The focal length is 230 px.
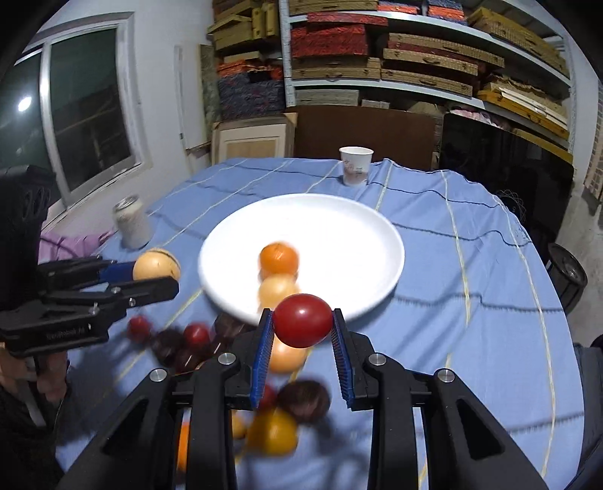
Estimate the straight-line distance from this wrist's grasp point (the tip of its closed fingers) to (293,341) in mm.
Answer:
26

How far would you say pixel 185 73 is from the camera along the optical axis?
1.046 m

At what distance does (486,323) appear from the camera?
200 mm

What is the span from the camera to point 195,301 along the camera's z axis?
262mm

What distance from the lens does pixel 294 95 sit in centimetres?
119.9

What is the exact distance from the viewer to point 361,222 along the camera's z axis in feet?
1.112

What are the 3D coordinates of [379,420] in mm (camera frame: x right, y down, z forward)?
(19, 41, 46)

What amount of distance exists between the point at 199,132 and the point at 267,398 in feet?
5.731

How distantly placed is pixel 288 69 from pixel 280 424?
1579 millimetres

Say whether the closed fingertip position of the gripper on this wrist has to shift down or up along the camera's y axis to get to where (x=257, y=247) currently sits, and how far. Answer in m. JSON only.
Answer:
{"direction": "up", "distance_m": 0.051}

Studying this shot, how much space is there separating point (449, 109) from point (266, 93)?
1170mm

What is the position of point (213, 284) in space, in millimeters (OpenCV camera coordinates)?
(-98, 29, 241)

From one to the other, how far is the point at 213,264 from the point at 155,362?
0.140 metres

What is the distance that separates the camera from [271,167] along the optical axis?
0.635m

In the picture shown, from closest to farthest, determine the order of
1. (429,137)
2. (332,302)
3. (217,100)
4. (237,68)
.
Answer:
(332,302) < (429,137) < (237,68) < (217,100)

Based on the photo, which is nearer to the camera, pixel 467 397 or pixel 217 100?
pixel 467 397

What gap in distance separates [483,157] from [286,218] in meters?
1.190

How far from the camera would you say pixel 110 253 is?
1.139 feet

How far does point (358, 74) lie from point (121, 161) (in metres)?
1.479

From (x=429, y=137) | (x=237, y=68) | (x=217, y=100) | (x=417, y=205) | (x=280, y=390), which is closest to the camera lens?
(x=280, y=390)

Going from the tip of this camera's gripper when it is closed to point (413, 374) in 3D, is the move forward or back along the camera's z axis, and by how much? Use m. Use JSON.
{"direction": "back", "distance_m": 0.065}

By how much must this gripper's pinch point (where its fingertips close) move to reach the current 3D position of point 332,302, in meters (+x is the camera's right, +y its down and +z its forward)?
(0.030, 0.012, 0.115)

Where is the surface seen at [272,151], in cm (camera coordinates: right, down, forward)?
(-19.0, -66.2, 134.6)

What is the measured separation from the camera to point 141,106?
910 mm

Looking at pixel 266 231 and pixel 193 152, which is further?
pixel 193 152

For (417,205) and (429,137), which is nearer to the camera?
(417,205)

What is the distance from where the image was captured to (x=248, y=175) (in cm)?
59.5
